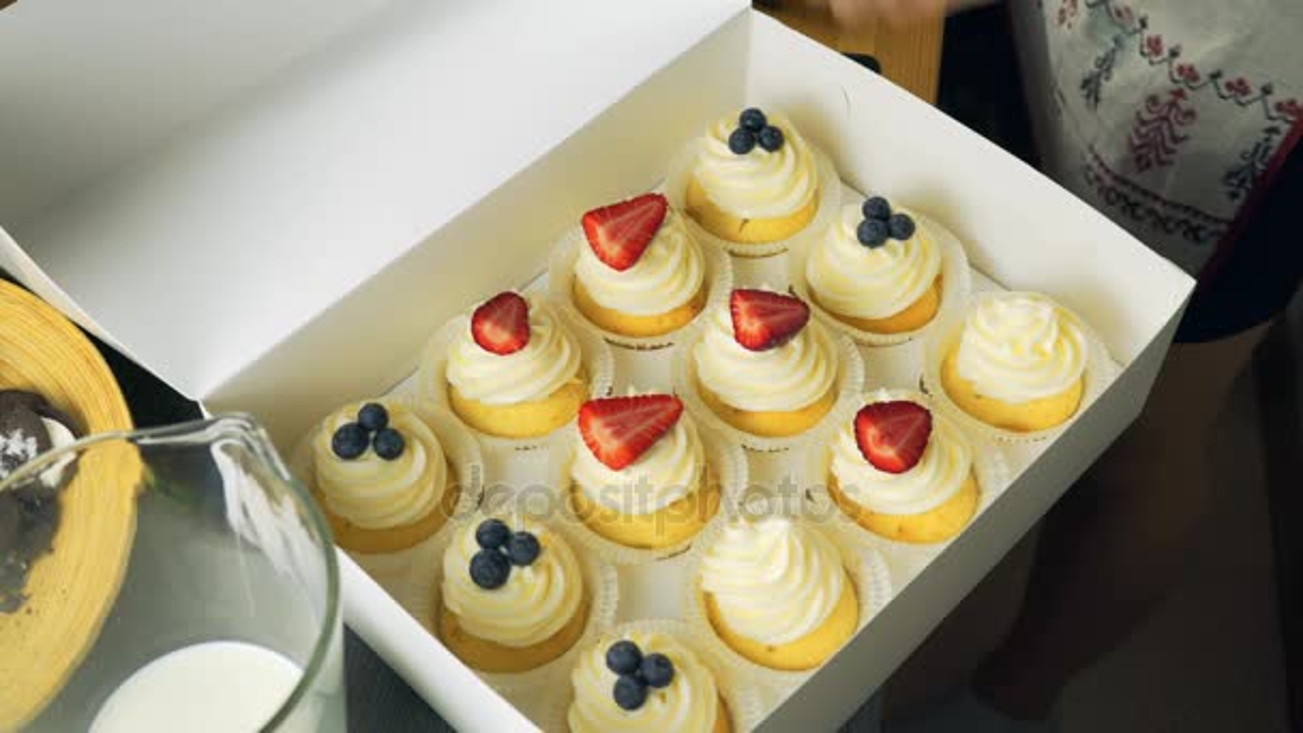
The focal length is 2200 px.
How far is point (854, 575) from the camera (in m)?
0.904
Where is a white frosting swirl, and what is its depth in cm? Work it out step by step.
Location: (871, 268)
Edges: (806, 268), (939, 271)
Size in pixels = √((939 − 806)² + (271 − 268)²) = 133 px
True size ≈ 5.8 cm
Depth = focal length × true size / size in pixels = 2200 × 5.8 / 133 = 95.9 cm
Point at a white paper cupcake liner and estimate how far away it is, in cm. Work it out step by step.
Location: (543, 674)
Edges: (393, 594), (613, 620)
Size in pixels = √((613 − 393)² + (620 − 594)²) = 222 px
True size ≈ 9.0 cm
Depth = focal length × true size / size in pixels = 2200 × 9.0 / 222 = 89.2 cm
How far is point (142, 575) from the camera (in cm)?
76.7
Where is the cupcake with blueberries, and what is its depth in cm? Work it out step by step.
Location: (881, 271)
Edges: (794, 275), (967, 268)
Size in pixels = √((967 − 794)² + (275 − 268)²) = 173 px
True size ≈ 7.7 cm
Depth = focal length × true size / size in pixels = 2200 × 7.7 / 173 = 97.9 cm
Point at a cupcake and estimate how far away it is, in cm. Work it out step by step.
Location: (513, 369)
Edges: (425, 363), (607, 374)
Size in pixels = √((607 − 425)² + (374 − 363)²) = 182 px
True size ≈ 7.7 cm
Depth = focal length × true size / size in pixels = 2200 × 7.7 / 182 = 93.1 cm
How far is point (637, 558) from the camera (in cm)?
90.5
